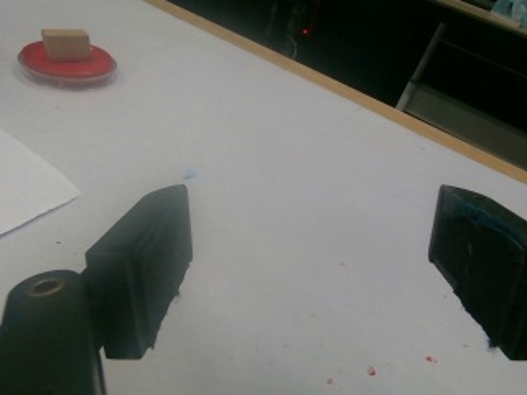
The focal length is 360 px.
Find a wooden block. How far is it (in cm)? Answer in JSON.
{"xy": [66, 41], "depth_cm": 31.6}
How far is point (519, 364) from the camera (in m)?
0.218
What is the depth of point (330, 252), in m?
0.247
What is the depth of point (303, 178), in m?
0.305
